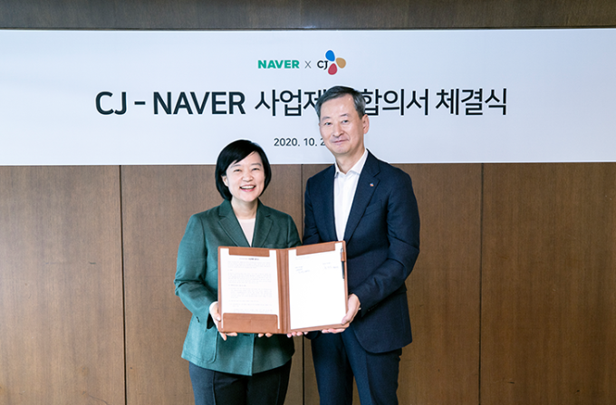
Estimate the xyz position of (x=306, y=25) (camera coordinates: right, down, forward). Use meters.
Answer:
(-0.01, -1.16, 2.51)

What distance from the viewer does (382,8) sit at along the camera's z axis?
8.23ft

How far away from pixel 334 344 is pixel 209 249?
2.34ft

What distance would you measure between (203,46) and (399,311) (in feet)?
6.59

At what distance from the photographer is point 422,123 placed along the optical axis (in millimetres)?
2531

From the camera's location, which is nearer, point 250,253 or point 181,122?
point 250,253

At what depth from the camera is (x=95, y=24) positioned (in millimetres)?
2512

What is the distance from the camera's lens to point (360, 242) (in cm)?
169

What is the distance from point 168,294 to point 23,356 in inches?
41.8

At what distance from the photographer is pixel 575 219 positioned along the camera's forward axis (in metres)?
2.62

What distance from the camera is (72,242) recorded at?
2570 millimetres

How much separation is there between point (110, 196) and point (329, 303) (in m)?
1.81

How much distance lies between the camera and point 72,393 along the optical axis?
2596 millimetres

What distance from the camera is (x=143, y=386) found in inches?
103

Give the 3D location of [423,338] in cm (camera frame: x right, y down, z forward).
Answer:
(79, 93, 263)

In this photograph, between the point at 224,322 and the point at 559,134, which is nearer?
the point at 224,322

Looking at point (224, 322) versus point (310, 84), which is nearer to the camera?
point (224, 322)

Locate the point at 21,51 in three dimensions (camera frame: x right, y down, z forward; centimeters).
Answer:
(-186, -98, 249)

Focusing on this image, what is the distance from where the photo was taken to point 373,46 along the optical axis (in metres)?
2.50

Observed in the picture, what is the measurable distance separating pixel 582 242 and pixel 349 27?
7.05ft

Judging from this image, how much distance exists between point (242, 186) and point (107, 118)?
145cm
